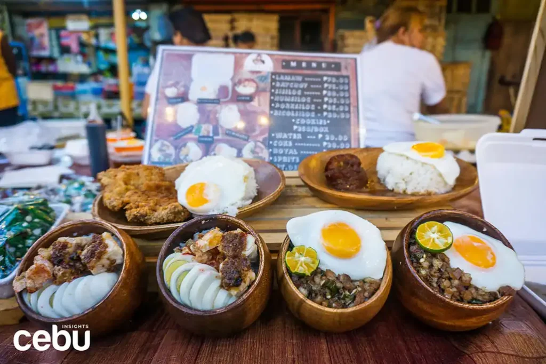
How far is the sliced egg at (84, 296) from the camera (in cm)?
29.1
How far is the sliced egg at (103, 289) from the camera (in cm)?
29.5
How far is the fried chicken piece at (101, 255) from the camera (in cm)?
30.6
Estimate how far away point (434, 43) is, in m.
1.305
